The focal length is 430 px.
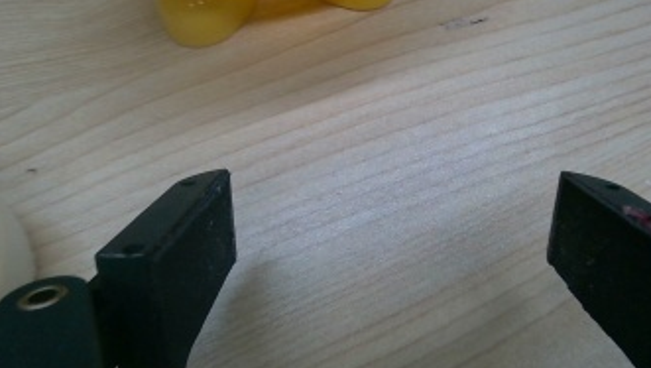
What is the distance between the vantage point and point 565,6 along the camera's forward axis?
159 millimetres

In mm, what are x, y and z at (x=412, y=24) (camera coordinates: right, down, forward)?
(32, -59, 155)

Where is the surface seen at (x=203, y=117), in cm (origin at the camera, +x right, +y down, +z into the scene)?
(-3.8, -2.1, 13.5)

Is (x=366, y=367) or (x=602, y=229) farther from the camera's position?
(x=366, y=367)

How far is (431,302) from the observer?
4.20 inches

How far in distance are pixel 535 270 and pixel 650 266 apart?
0.047 metres

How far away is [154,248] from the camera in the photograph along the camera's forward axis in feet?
0.216

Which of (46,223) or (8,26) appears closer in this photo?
(46,223)

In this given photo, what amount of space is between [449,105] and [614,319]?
0.267 ft

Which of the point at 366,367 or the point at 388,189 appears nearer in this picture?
the point at 366,367

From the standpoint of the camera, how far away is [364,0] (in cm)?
15.5

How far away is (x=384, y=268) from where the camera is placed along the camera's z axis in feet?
0.365

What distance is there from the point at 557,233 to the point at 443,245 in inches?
1.26

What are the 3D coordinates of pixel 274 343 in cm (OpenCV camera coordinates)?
(-1.2, 3.8, 10.3)

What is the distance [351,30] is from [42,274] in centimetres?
12.0

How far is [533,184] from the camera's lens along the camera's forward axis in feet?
0.401

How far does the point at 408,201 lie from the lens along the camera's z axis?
0.395ft

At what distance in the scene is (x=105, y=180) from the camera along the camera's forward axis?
125 millimetres

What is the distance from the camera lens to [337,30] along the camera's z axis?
15.3cm

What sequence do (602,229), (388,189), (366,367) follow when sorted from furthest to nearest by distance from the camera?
(388,189) > (366,367) > (602,229)

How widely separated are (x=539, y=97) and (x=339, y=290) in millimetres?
93

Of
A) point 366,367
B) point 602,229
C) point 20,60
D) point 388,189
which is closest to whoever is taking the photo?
point 602,229

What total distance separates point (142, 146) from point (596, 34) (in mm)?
164
